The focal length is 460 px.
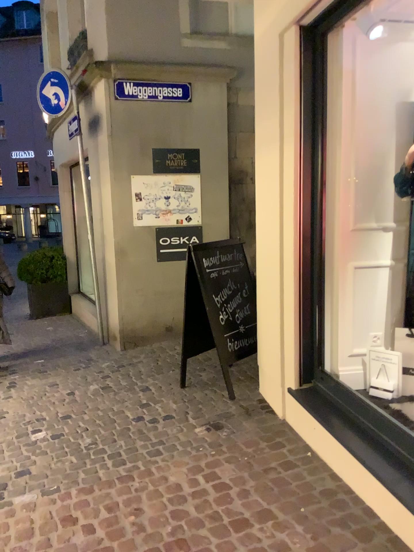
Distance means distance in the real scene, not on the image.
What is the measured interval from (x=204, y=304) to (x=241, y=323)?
1.41 feet

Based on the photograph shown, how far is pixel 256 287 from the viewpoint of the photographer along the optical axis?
3246 millimetres

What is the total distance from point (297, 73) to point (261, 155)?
529 millimetres

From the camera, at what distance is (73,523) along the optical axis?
219 cm

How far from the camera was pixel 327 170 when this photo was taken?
2781 mm

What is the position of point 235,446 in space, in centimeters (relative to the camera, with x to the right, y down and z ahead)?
(18, 109, 281)

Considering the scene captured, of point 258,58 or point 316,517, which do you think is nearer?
point 316,517

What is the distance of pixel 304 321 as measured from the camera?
9.68ft

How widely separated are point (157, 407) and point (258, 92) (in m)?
2.37

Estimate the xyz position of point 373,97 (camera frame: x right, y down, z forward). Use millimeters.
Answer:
(996, -1031, 2719)

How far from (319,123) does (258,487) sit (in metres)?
2.09

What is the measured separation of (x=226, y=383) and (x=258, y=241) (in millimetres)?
1163

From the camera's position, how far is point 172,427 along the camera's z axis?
3143 millimetres

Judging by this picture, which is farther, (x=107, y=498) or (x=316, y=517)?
(x=107, y=498)

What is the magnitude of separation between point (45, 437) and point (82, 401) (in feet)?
2.02

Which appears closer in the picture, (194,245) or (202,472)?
(202,472)

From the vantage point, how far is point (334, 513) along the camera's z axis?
2.10 m

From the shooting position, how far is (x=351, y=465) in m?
2.26

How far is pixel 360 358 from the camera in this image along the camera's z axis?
9.39ft

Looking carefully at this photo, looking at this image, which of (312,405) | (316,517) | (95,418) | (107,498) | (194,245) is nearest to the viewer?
(316,517)

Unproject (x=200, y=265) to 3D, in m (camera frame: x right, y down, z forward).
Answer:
(-0.04, -0.04, 3.64)

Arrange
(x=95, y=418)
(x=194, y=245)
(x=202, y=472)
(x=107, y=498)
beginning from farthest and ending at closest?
1. (x=194, y=245)
2. (x=95, y=418)
3. (x=202, y=472)
4. (x=107, y=498)

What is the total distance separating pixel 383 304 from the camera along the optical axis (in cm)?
289
